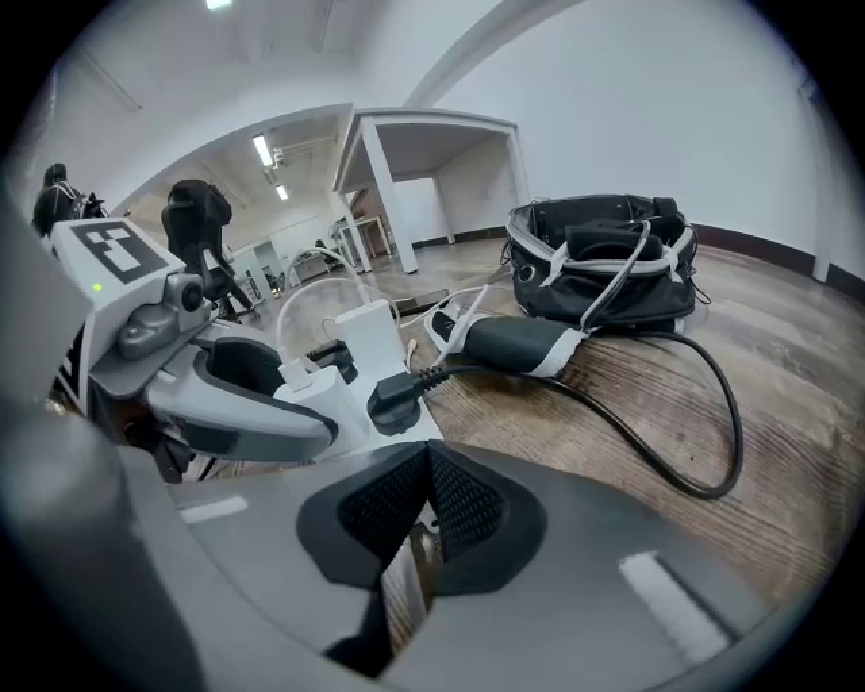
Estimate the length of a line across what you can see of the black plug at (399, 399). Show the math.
True span ≈ 4.7 cm
Endpoints: (379, 430), (418, 371)
Span in the image = √((418 − 379)² + (430 − 371)²) = 71 px
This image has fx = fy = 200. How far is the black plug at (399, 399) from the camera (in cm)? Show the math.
Distance = focal length × true span ÷ span in the image = 200 × 4.7 ÷ 71 = 13.2 cm
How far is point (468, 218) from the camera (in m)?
1.696
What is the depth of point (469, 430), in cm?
15.0
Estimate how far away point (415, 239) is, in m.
2.682
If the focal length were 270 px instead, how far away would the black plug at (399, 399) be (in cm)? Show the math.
Distance = focal length × true span ÷ span in the image = 270 × 4.7 ÷ 71 = 17.9 cm
